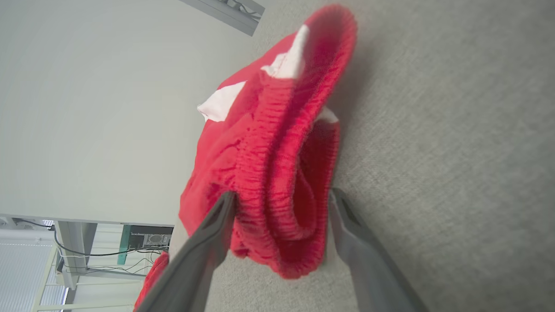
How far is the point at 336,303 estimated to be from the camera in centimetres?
9.8

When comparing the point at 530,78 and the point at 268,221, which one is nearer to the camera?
the point at 530,78

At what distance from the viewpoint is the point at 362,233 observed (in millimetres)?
78

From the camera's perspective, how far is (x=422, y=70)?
91mm

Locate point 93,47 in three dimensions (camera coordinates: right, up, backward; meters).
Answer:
(-0.424, 0.252, -0.533)

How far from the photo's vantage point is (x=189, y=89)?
0.65 meters

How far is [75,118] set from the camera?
0.64 meters

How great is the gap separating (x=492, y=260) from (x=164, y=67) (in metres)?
0.69

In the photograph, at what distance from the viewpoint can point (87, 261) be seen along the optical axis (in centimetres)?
129.5

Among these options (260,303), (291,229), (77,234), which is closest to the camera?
(291,229)

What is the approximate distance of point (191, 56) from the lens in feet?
1.93

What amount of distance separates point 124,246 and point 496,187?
5.723 feet

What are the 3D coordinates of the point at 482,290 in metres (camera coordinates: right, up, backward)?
(0.060, -0.039, -0.059)

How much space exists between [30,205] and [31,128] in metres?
0.39

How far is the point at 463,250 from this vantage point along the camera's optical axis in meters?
0.07

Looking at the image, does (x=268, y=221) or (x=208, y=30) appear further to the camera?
(x=208, y=30)

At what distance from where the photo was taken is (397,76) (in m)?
0.10

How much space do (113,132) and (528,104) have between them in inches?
33.40

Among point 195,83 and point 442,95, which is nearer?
point 442,95

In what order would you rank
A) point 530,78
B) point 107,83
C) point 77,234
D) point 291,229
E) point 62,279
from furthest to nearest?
1. point 62,279
2. point 77,234
3. point 107,83
4. point 291,229
5. point 530,78

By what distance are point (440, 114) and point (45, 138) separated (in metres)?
0.94

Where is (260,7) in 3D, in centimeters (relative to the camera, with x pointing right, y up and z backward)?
(-3.9, 34.0, -54.5)

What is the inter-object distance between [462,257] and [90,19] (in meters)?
0.71
